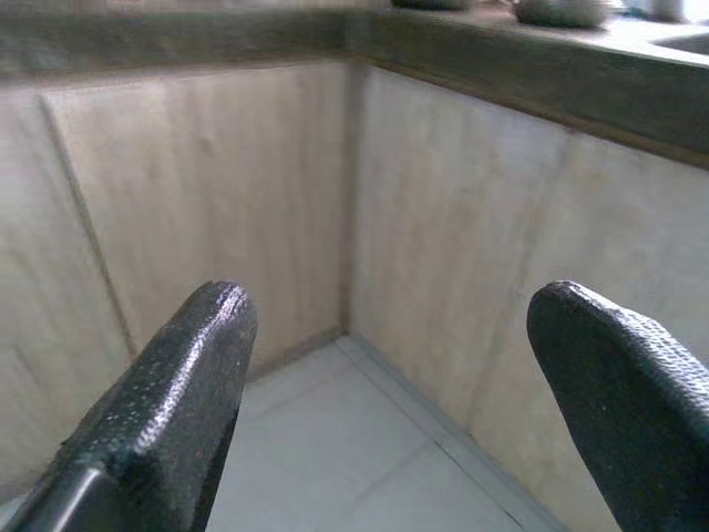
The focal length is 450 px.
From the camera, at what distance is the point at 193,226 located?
2.597ft

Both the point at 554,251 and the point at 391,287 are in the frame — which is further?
the point at 391,287

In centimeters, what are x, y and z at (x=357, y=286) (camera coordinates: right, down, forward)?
(0.4, 6.2, 112.7)

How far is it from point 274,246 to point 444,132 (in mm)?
409

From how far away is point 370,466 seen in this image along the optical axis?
91.1 centimetres

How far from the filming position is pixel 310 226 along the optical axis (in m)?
0.966

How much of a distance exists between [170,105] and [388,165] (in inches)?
15.72

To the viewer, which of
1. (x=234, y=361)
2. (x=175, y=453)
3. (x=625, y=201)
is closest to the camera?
(x=175, y=453)

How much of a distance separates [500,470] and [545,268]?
470 mm

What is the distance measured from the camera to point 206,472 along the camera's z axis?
0.071m

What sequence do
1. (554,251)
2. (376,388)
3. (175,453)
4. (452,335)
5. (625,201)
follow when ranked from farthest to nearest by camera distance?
(376,388), (452,335), (554,251), (625,201), (175,453)

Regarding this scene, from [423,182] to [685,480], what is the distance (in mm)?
779

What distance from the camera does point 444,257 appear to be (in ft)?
2.766

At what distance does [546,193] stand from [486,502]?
598mm

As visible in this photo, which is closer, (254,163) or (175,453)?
(175,453)

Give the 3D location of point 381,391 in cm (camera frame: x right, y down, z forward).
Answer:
(6.1, 30.7, 106.4)

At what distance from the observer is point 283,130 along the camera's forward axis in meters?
0.819

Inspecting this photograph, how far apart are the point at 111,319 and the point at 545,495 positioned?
866mm

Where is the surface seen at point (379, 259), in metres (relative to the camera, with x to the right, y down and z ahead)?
(0.053, -0.004, 1.008)

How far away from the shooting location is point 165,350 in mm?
68

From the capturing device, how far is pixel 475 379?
2.943 feet

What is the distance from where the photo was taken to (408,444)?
0.950 metres

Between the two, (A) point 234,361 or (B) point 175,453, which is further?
(A) point 234,361
